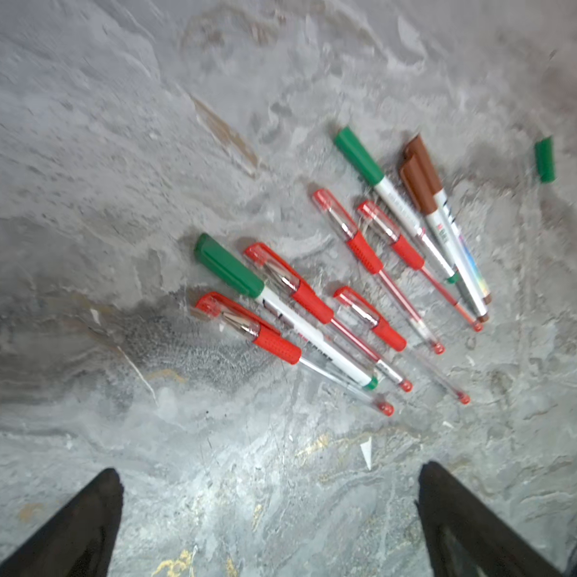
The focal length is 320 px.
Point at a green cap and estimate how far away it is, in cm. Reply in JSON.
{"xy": [213, 255], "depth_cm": 16.5}
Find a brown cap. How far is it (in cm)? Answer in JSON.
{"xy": [415, 149], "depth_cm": 23.8}
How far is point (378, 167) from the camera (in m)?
0.22
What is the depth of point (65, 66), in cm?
14.9
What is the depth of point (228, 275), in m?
0.17
